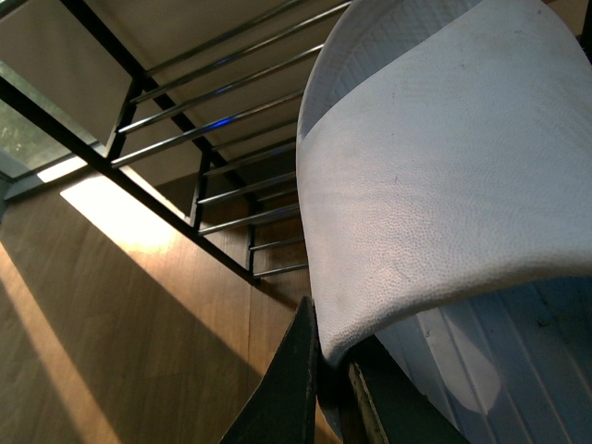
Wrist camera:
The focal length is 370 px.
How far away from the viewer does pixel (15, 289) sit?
Roughly 39.7 in

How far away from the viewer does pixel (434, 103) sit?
Roughly 3.1 in

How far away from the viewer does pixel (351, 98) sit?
Roughly 3.9 in

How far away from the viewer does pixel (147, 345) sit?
Roughly 28.0 in

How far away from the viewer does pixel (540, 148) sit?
Roughly 2.5 in

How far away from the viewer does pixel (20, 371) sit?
Roughly 32.6 in

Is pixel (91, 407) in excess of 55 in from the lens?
No

